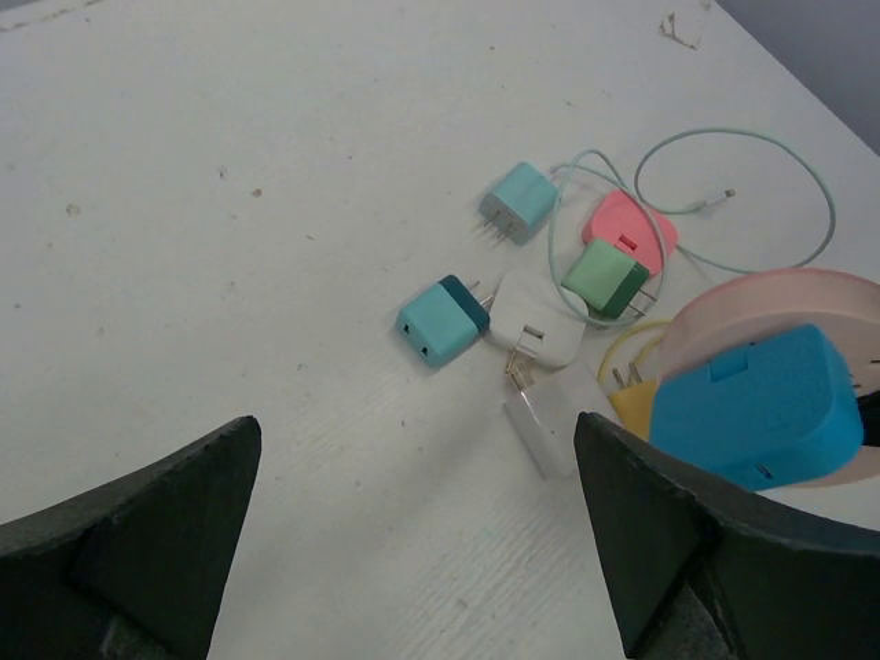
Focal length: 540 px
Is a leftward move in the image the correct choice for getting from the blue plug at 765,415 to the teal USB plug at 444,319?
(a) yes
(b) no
(a) yes
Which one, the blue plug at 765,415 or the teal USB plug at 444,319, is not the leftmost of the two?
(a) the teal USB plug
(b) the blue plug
(b) the blue plug
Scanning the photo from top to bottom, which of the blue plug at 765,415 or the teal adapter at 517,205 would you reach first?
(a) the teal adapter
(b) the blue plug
(a) the teal adapter
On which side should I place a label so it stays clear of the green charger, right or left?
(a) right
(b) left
(b) left
